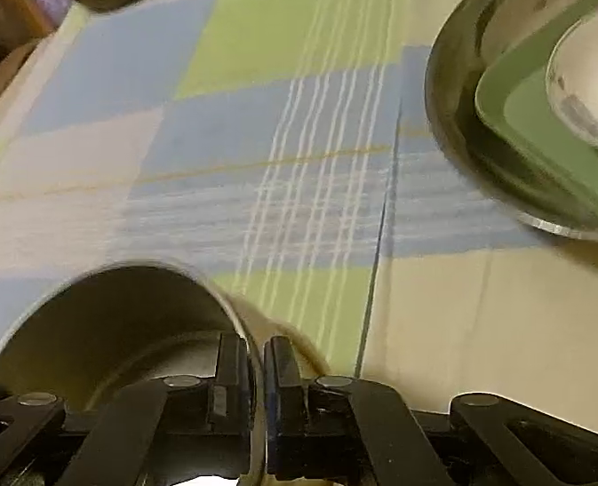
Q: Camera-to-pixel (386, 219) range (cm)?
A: Approximately 32.3 centimeters
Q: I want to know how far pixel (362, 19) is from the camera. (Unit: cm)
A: Approximately 43.3 centimeters
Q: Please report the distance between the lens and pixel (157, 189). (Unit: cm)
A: Approximately 41.8 centimeters
